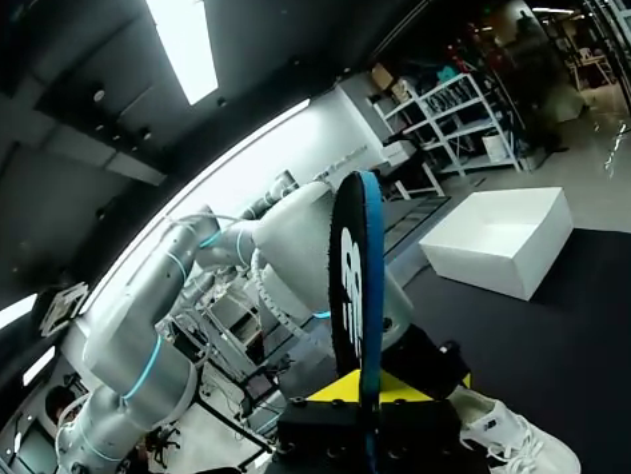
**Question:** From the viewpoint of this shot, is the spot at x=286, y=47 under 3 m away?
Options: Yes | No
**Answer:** No

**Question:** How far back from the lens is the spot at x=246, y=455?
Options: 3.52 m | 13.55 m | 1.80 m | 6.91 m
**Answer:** 1.80 m

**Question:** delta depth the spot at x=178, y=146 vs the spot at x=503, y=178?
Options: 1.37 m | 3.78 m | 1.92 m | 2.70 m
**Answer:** 1.37 m

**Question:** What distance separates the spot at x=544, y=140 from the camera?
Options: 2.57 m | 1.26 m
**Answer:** 2.57 m

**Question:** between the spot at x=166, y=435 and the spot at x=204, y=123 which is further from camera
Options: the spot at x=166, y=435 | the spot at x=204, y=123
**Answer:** the spot at x=204, y=123

